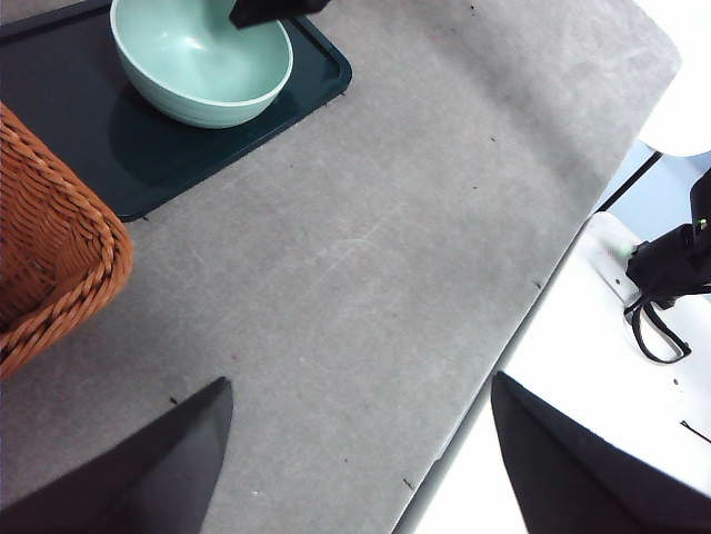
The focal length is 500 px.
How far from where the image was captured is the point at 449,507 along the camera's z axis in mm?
340

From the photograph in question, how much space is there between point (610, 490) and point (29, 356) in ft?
0.798

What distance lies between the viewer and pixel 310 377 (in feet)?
1.105

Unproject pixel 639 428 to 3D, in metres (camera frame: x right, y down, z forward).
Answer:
(0.237, 0.139, 0.437)

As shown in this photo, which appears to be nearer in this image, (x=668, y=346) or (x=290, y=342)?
(x=290, y=342)

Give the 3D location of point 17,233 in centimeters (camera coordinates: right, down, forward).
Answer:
(-19.7, -2.0, 28.7)

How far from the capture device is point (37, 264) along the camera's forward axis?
292 mm

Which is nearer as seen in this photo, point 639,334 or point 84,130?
point 84,130

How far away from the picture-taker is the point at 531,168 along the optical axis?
1.721 ft

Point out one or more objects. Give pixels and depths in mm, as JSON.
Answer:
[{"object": "tray", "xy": [167, 156], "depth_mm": 358}, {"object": "bowl", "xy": [201, 61], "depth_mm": 402}]

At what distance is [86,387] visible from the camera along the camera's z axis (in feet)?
0.927

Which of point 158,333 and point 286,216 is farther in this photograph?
point 286,216

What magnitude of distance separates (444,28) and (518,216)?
0.239 meters

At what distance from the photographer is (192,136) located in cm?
37.5

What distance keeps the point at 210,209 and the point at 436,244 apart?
0.609 ft

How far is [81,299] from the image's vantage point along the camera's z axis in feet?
0.799

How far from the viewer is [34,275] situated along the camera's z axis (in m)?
0.290

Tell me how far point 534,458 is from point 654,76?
79.9 centimetres
